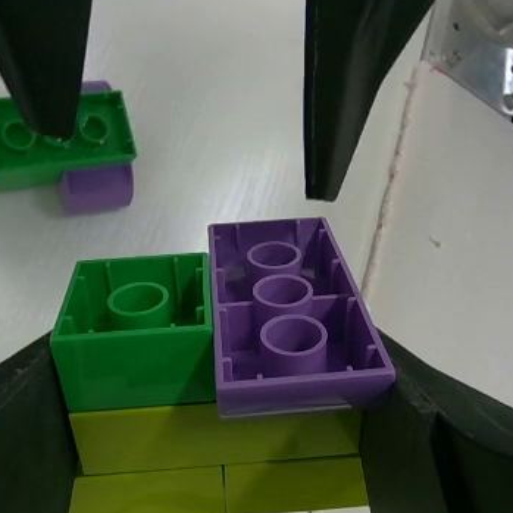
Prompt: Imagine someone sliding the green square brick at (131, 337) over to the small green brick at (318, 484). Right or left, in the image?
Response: Right.

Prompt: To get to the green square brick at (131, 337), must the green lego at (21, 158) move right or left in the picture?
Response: Right.

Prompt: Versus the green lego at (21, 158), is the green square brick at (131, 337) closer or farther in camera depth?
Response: Closer.

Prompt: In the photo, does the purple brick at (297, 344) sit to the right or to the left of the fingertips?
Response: Right.

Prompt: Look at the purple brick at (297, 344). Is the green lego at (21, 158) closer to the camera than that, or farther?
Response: Farther.

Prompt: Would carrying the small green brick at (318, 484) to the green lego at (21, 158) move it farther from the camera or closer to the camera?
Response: Farther.

